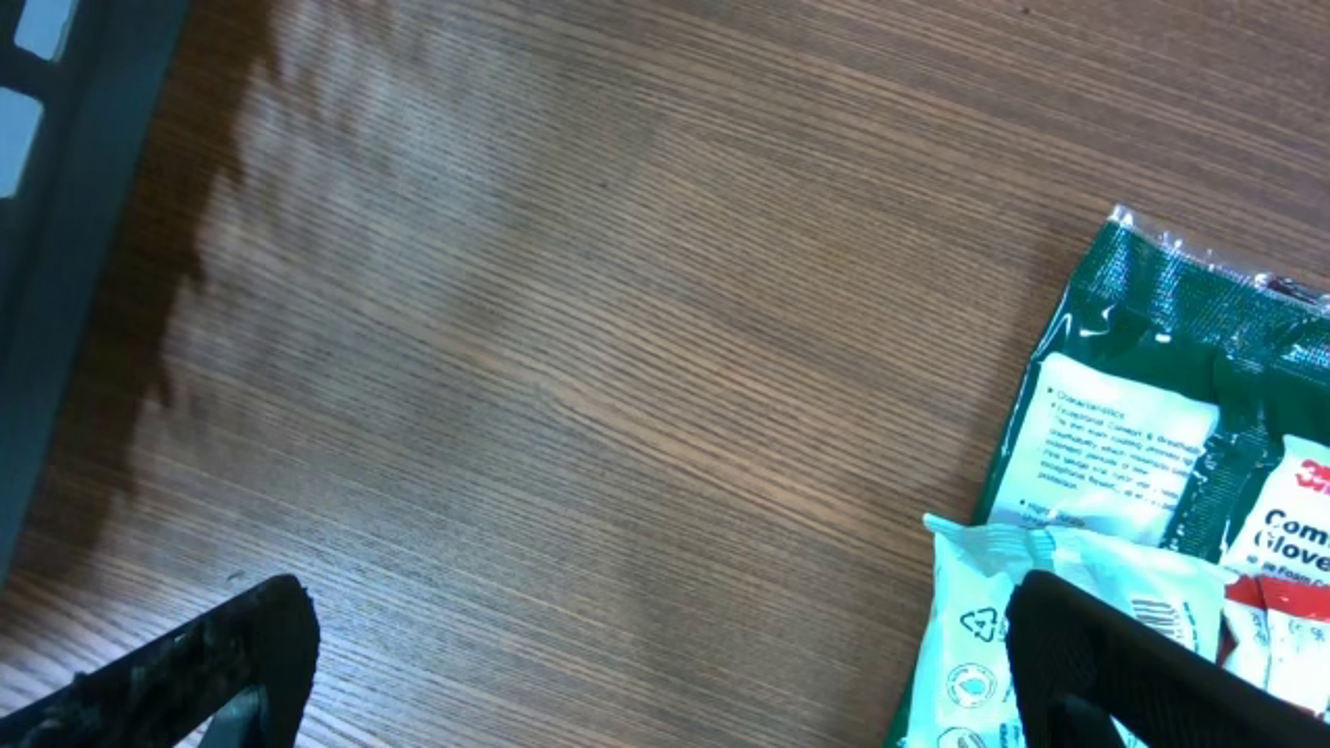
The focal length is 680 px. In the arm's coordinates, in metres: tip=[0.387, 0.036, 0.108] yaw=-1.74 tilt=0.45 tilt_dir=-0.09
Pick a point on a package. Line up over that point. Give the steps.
Package: at (1160, 584)
Going straight down, the gripper lands at: (677, 480)
Error right in the picture ~ 0.135 m
Error up in the picture ~ -0.022 m
Picture right, in the arm's axes = (cos(yaw), sin(yaw)) = (cos(-1.74), sin(-1.74)) = (-0.168, -0.986)
Picture up, in the arm's axes = (-sin(yaw), cos(yaw)) = (0.986, -0.168)
Move = error right * picture right + error up * picture up = 0.135 * (-0.168, -0.986) + (-0.022) * (0.986, -0.168) = (-0.044, -0.129) m
Target = tip + move = (0.387, 0.036) + (-0.044, -0.129) = (0.343, -0.093) m
Distance to move = sqrt((-0.044)**2 + (-0.129)**2) = 0.136 m
Already lined up (within 0.02 m)? 0.136 >= 0.02, so no
